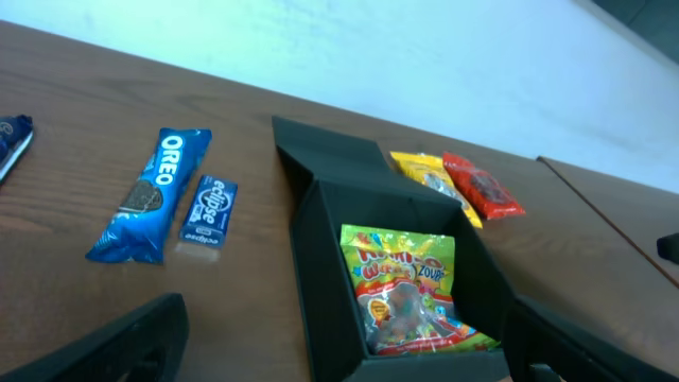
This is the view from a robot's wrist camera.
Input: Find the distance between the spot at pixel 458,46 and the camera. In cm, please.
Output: 72.8 centimetres
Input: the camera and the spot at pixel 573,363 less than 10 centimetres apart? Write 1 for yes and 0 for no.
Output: 1
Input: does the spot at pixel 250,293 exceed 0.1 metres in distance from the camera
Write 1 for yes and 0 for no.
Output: 1
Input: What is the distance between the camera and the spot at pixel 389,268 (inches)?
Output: 14.7 inches
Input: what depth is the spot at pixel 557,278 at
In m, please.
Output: 0.562 metres
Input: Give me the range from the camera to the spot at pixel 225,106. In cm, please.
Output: 52.1 centimetres
